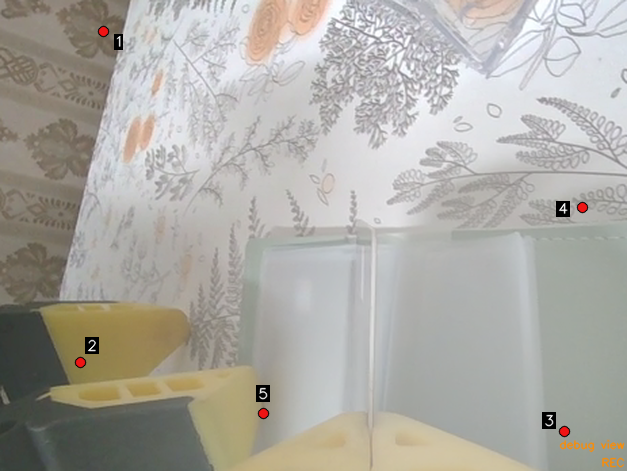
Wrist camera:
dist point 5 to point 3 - 10.2 cm.
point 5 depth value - 17.3 cm.
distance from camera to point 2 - 24.4 cm.
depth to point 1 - 62.1 cm.
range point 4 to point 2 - 22.0 cm.
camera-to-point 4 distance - 10.7 cm.
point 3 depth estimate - 9.7 cm.
